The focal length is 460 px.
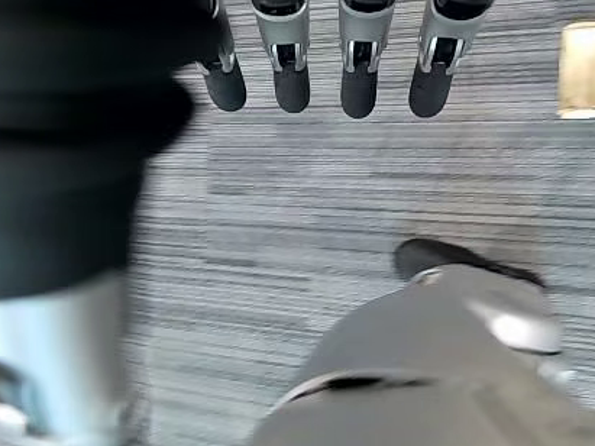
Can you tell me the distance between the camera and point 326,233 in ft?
1.943

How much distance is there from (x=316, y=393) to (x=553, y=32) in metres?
0.526

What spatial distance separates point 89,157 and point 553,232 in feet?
1.816

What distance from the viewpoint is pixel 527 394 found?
0.118m

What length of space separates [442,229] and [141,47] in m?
0.532

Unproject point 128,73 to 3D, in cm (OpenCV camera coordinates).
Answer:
(-1.8, -1.7, 5.1)

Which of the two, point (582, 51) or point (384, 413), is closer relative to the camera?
point (384, 413)

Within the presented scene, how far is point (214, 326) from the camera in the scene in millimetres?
657

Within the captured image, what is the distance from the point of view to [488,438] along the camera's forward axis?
101 millimetres

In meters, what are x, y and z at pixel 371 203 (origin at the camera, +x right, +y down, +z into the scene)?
(0.095, -0.025, 0.570)

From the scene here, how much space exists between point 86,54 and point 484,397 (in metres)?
0.116

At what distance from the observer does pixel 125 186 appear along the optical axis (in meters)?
0.064

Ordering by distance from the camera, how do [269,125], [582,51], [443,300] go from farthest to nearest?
[269,125] → [582,51] → [443,300]

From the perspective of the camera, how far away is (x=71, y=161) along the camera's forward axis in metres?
0.056

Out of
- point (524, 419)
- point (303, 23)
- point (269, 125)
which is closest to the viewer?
point (524, 419)

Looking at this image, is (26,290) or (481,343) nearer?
(26,290)

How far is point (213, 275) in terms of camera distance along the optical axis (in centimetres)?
65.0

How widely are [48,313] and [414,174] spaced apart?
0.519 m

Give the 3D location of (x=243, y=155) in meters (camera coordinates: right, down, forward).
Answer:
(-0.071, -0.092, 0.619)

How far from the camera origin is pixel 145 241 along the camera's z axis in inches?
26.93

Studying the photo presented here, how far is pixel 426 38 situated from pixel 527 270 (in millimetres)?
463

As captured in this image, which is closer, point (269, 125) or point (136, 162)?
point (136, 162)

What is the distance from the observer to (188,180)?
0.649 metres
